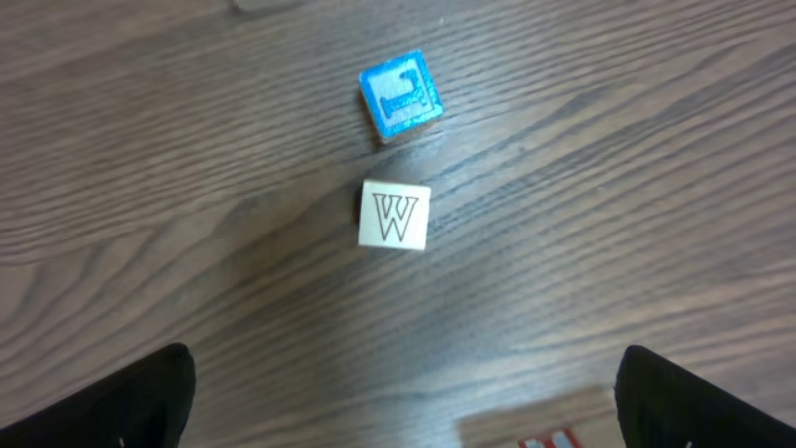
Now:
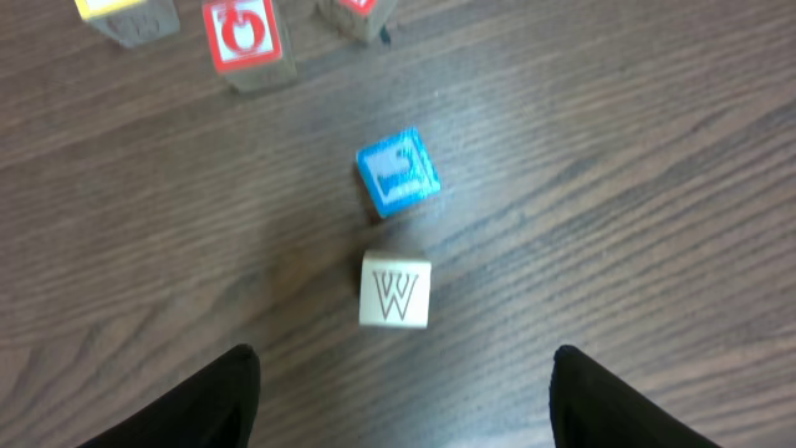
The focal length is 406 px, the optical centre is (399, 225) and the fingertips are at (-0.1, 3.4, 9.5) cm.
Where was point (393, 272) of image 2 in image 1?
[393, 195]
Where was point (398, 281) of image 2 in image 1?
[398, 203]
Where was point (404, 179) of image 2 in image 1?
[407, 102]
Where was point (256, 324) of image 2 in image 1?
[257, 248]
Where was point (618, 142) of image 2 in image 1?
[622, 77]
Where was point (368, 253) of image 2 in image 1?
[369, 179]
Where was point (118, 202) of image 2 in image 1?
[119, 122]
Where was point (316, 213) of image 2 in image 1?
[317, 139]
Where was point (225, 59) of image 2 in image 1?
out of view
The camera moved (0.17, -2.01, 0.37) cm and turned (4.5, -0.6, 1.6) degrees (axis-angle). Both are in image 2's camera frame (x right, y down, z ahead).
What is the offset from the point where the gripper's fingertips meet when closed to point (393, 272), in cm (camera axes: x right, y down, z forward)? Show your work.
Match in image 1: (393, 195)
Lens distortion: small
Without the rotation = (393, 195) rotated by (-4.5, 0.6, -1.6) degrees = (397, 227)
Parallax in y = 227 - 272 = -45 px
Pixels from centre = 227 - 225 = 2 px
Depth = (focal length * move down - pixels from centre * move ahead) / parallax = (406 * (-2.01) - 2 * 0.37) / (-45) = (-816.06 - 0.74) / (-45) = -816.8 / (-45) = 18.2 cm
Right of the camera = (x - centre x) * depth / focal length = (393 - 399) * 18.2 / 406 = -0.3 cm
Down from the camera = (y - centre y) * depth / focal length = (272 - 225) * 18.2 / 406 = 2.1 cm
Offset = (right, down, depth) - fingertips = (-0.3, 2.1, 18.2) - (-0.1, 3.4, 9.5) = (-0.2, -1.3, 8.7) cm
Between the fingers? no
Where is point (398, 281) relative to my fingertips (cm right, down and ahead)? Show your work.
Match in image 1: (398, 203)
Lens distortion: small
Without the rotation = (398, 203) rotated by (-4.5, 0.6, -1.6) degrees = (402, 235)
Parallax in y = 235 - 281 = -46 px
Pixels from centre = 235 - 225 = 10 px
Depth = (focal length * move down - pixels from centre * move ahead) / parallax = (406 * (-2.01) - 10 * 0.37) / (-46) = (-816.06 - 3.7) / (-46) = -819.76 / (-46) = 17.8 cm
Right of the camera = (x - centre x) * depth / focal length = (398 - 399) * 17.8 / 406 = 0.0 cm
Down from the camera = (y - centre y) * depth / focal length = (281 - 225) * 17.8 / 406 = 2.5 cm
Offset = (right, down, depth) - fingertips = (0.0, 2.5, 17.8) - (-0.1, 3.4, 9.5) = (0.1, -0.9, 8.3) cm
Between the fingers? no
